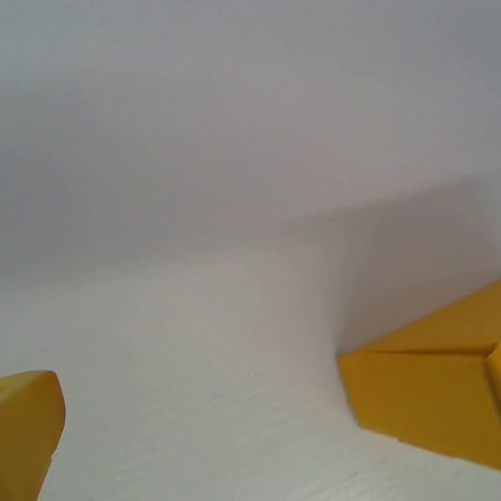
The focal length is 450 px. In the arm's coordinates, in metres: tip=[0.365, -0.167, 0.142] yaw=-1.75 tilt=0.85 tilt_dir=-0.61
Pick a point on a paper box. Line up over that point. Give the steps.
Paper box: at (429, 386)
Going straight down, the gripper lands at: (169, 377)
Error right in the image ≈ 0.091 m
Error up in the image ≈ -0.003 m
Image right, in the arm's axes = (cos(yaw), sin(yaw)) = (cos(-1.75), sin(-1.75)) = (-0.178, -0.984)
Image up, in the arm's axes = (-sin(yaw), cos(yaw)) = (0.984, -0.178)
Move = error right · image right + error up · image up = 0.091 · (-0.178, -0.984) + (-0.003) · (0.984, -0.178) = (-0.019, -0.089) m
Goal = tip + move = (0.365, -0.167) + (-0.019, -0.089) = (0.346, -0.256) m
Distance to move = √((-0.019)² + (-0.089)²) = 0.091 m
Lined up before the move (within 0.02 m)? 0.091 ≥ 0.02, so no
